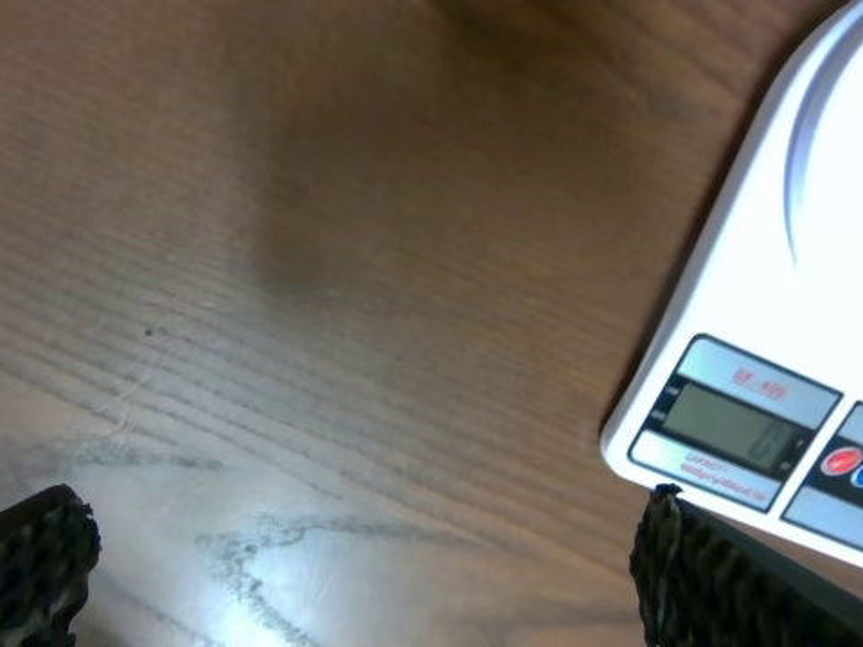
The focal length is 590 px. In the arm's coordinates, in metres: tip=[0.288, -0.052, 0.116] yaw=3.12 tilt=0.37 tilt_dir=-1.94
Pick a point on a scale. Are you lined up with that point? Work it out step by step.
Scale: pixel (775, 414)
Where the gripper would land: (326, 376)
Gap right in the picture ≈ 0.168 m
Gap up in the picture ≈ -0.012 m
Picture right, in the arm's axes = (cos(yaw), sin(yaw)) = (cos(3.12), sin(3.12)) = (-1.000, 0.022)
Picture up, in the arm's axes = (-sin(yaw), cos(yaw)) = (-0.022, -1.000)
Move = gap right * picture right + gap up * picture up = 0.168 * (-1.000, 0.022) + (-0.012) * (-0.022, -1.000) = (-0.168, 0.016) m
Goal = tip + move = (0.288, -0.052) + (-0.168, 0.016) = (0.120, -0.036) m
Distance to move = sqrt((-0.168)^2 + 0.016^2) = 0.169 m
Lined up (within 0.02 m)? 0.169 >= 0.02, so no
